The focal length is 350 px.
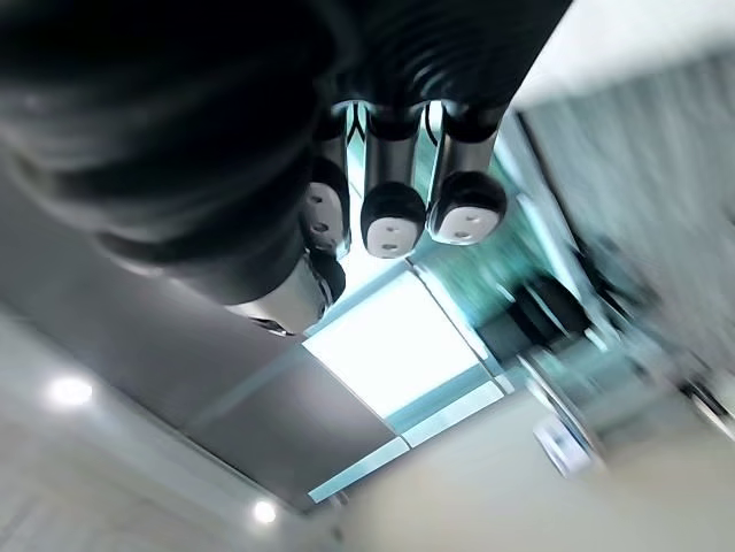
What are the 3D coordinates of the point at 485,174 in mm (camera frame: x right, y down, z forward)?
(40, -36, 110)

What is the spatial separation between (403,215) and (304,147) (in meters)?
0.051

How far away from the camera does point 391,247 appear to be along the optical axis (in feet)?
0.381

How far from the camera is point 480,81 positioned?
0.072 metres

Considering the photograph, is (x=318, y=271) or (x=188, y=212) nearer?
(x=188, y=212)

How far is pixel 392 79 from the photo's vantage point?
68mm

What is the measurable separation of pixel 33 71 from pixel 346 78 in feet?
0.154

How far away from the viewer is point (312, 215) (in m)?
0.107

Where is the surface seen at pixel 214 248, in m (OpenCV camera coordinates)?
(-0.027, -0.008, 0.064)

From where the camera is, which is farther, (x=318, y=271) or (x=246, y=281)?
(x=318, y=271)

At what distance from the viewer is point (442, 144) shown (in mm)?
108

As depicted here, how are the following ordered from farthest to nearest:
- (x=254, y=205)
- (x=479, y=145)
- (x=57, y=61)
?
(x=479, y=145) → (x=254, y=205) → (x=57, y=61)

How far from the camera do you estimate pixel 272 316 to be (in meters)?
0.097

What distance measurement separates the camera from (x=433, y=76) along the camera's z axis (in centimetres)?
6.9

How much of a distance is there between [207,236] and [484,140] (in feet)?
0.268

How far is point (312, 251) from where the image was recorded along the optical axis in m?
0.117

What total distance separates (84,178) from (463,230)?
0.097 metres

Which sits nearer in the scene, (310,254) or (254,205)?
(254,205)

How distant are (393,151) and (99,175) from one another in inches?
3.25

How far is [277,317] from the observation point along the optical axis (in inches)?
3.89

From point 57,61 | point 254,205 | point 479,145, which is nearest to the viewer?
point 57,61

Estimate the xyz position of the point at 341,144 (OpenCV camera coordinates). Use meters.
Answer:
(-0.005, -0.045, 0.107)

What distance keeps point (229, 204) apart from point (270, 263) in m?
0.020
